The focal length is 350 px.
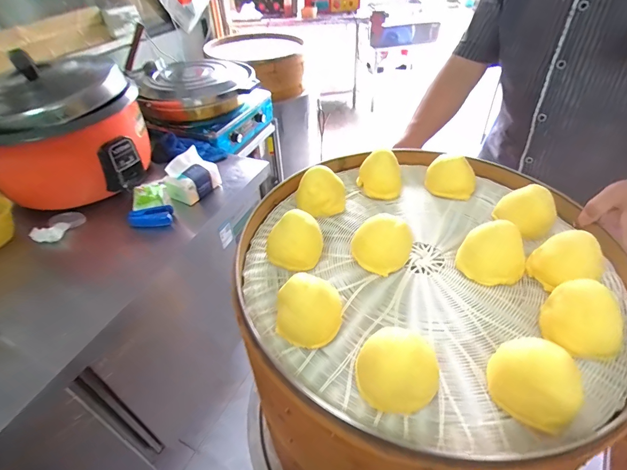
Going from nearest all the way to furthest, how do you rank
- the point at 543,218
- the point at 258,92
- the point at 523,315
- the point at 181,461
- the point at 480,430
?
the point at 480,430 → the point at 523,315 → the point at 543,218 → the point at 181,461 → the point at 258,92

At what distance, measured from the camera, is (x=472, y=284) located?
44.0cm

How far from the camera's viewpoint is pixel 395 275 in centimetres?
45.6

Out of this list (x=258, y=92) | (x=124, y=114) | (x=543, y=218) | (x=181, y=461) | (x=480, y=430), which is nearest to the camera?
(x=480, y=430)

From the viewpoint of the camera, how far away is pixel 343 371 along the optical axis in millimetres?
362

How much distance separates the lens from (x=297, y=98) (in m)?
1.743

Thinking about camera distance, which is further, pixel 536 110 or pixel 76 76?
pixel 76 76

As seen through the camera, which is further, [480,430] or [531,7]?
[531,7]

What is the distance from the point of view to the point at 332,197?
1.720 feet

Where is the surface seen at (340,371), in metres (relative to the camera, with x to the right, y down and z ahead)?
(0.028, 0.143, 0.363)

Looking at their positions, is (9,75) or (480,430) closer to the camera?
(480,430)

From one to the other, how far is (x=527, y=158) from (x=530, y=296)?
431 mm

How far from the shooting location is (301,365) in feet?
1.214

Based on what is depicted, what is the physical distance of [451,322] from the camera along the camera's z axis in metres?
0.403

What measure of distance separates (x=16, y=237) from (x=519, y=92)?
3.810 ft

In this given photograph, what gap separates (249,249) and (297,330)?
165 millimetres

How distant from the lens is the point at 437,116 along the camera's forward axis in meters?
0.778

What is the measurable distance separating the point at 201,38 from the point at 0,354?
1.670m

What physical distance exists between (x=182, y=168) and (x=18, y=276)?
18.25 inches

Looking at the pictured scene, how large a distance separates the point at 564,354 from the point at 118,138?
37.60 inches

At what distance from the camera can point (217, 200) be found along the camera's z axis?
1011 millimetres

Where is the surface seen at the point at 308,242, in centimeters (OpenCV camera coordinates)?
(-0.7, 1.0, 44.6)

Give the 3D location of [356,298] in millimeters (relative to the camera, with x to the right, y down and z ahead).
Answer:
(53, 80, 434)
